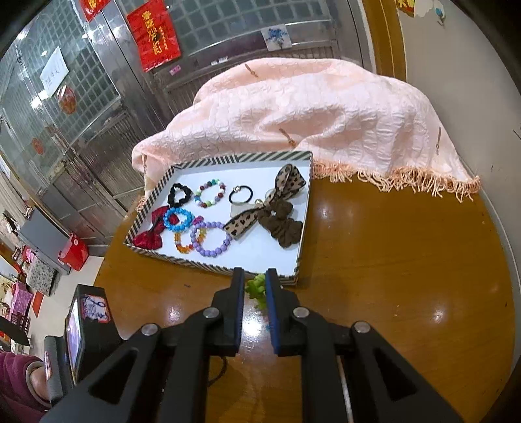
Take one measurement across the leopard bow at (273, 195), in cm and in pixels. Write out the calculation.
Actual span ≈ 13.6 cm
Edges: (232, 237), (298, 171)
Apparent span = √((298 − 232)² + (237 − 171)²) = 93 px
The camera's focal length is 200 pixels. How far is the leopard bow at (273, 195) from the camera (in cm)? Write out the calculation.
Distance = focal length × actual span ÷ apparent span = 200 × 13.6 ÷ 93 = 29.2 cm
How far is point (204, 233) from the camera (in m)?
0.33
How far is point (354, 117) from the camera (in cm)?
25.5
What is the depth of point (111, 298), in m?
0.31
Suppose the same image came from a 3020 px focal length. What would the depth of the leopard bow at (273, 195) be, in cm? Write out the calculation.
Distance = focal length × actual span ÷ apparent span = 3020 × 13.6 ÷ 93 = 441.6 cm
